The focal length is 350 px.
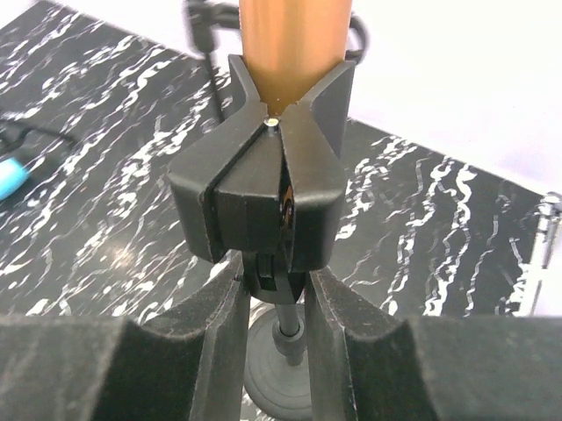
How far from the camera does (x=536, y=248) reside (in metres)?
0.493

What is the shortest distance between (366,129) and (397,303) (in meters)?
0.299

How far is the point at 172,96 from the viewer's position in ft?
2.096

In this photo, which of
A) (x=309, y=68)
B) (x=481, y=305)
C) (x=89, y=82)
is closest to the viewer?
(x=309, y=68)

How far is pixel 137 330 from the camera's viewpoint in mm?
37

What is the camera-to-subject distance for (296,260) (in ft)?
0.267

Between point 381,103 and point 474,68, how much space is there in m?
0.147

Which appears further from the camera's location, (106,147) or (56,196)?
(106,147)

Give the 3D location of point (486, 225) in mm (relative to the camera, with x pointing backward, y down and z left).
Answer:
(-509, 18, -305)

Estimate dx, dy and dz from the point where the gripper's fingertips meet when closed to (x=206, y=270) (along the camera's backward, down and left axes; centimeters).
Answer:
(-33.6, 6.0, 10.4)

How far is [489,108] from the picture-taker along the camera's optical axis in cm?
47.4

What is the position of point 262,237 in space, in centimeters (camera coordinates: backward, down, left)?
(-8.2, 0.6, 0.5)

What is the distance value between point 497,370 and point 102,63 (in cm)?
81.7

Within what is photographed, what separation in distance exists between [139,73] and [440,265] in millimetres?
638

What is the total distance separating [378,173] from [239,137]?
49.7 centimetres

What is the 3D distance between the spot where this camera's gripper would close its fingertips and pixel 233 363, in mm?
67

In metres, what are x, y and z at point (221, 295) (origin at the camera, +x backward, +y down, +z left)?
(-0.094, 0.022, 0.016)

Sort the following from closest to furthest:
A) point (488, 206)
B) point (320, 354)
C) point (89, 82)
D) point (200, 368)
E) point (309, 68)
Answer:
1. point (200, 368)
2. point (320, 354)
3. point (309, 68)
4. point (488, 206)
5. point (89, 82)

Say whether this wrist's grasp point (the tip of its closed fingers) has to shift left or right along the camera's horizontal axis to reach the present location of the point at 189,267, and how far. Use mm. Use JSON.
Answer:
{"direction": "left", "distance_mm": 129}

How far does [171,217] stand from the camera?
0.523m

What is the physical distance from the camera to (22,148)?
0.588 m

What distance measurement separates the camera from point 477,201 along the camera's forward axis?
0.528 meters

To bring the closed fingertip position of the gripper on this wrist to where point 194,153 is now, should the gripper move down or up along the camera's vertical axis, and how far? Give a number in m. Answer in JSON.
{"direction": "up", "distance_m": 0.034}

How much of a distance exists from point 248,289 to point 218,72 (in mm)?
631

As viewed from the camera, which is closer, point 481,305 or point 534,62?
point 534,62

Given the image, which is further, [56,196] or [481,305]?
[56,196]

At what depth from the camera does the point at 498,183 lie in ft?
1.780
